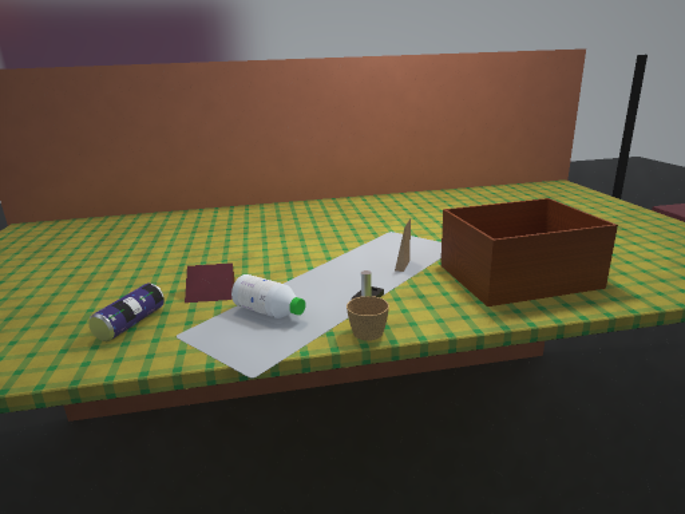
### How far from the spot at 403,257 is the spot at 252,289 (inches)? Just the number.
13.5

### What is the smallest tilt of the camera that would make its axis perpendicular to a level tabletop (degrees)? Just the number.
68

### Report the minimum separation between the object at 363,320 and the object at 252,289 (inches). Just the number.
3.4

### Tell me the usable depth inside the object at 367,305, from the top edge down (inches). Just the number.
1.8

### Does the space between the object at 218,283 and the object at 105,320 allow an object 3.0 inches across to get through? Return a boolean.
False

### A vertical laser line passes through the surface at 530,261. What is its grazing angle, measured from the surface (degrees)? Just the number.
0

